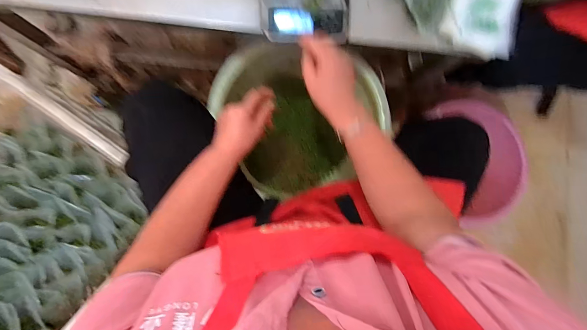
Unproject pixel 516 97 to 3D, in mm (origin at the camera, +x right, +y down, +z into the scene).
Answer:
(897, -273, 1196)

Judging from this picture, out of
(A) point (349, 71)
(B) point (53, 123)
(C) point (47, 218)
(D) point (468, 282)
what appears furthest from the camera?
(B) point (53, 123)

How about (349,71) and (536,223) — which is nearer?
(349,71)

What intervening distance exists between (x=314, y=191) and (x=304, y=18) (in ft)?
1.052

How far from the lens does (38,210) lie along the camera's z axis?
0.533 m

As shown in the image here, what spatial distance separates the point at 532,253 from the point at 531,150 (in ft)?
1.355

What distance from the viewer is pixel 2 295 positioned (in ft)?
1.674

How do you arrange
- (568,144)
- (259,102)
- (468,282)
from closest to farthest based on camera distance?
1. (468,282)
2. (259,102)
3. (568,144)

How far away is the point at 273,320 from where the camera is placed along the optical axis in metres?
0.227

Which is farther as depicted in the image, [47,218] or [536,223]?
[536,223]

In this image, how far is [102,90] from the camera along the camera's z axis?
91.8cm

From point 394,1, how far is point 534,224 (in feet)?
3.385

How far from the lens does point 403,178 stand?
16.15 inches

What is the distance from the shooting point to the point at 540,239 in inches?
43.39

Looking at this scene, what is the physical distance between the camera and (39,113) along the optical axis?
0.599 meters

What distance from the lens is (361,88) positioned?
0.662 m

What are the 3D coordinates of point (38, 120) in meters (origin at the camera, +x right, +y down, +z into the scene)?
(-0.514, -0.089, 0.599)

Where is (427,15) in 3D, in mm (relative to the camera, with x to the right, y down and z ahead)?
(238, -265, 528)

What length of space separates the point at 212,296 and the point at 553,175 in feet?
4.700

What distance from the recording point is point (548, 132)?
111.7cm

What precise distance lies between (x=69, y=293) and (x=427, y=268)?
58.8 centimetres

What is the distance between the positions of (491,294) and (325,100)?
11.86 inches

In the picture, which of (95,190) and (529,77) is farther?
(529,77)
